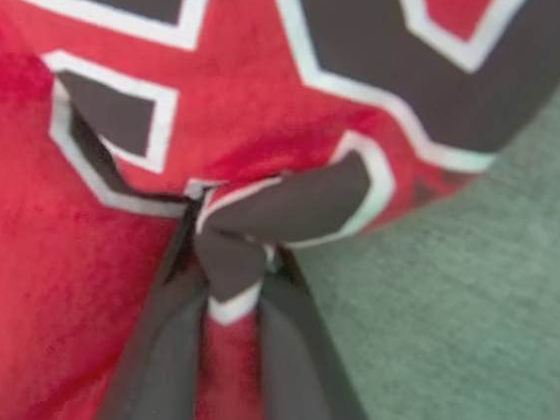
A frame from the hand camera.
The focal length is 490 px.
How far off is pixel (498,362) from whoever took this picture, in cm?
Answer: 9.7
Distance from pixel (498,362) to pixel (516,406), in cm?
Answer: 1.0
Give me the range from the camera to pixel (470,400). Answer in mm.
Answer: 100
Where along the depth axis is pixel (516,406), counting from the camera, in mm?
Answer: 99
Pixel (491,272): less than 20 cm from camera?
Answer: yes
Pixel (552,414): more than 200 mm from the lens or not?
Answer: no
